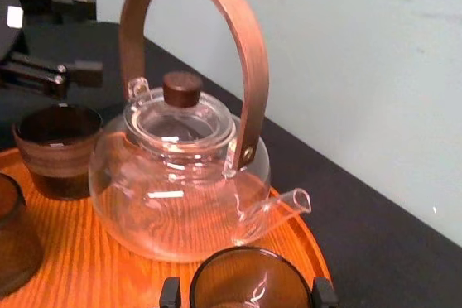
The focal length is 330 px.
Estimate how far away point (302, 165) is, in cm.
38.8
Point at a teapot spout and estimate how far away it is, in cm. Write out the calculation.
Location: (272, 211)
Opposite edges: (262, 201), (275, 226)
Apparent size = sqrt((275 - 262)**2 + (226 - 201)**2) = 28 px
Real size ~ 1.9 cm
Distance from the camera = focal length * real size / apparent size = 330 * 1.9 / 28 = 22.4 cm
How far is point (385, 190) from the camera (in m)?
0.368
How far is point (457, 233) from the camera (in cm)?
32.3
